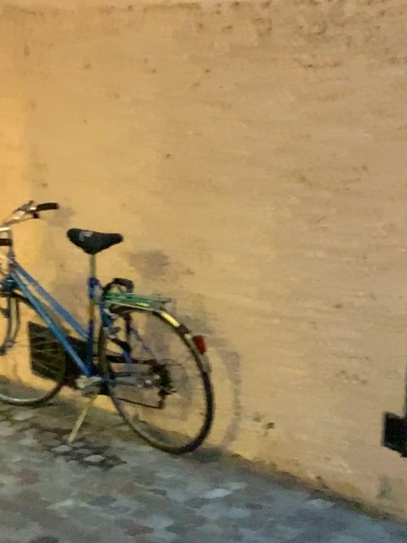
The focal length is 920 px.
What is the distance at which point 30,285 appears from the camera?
4.40 meters

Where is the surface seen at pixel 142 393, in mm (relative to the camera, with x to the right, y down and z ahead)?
(-282, 561, 4205)

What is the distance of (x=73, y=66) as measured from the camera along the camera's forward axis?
4.29 m

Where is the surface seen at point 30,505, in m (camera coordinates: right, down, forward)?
(-0.64, 0.86, 3.36)

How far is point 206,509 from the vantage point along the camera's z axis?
323 centimetres

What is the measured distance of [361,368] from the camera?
318cm

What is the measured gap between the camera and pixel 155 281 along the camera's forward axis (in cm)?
405

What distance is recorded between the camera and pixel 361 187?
3.08 m

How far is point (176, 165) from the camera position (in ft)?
12.5

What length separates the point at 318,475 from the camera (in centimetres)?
340

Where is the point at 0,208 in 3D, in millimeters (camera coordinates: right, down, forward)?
(-1063, -323, 4937)

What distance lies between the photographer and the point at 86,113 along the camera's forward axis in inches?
168

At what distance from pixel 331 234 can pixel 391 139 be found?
1.35 ft
